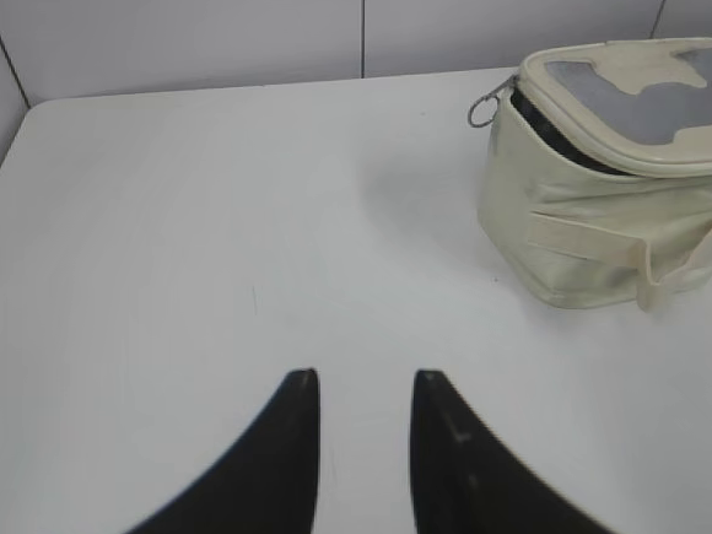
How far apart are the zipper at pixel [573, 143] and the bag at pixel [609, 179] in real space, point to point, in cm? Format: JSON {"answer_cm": 3.2}
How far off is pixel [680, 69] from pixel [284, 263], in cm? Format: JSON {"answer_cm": 32.0}
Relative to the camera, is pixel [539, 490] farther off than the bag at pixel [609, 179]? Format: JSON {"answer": false}
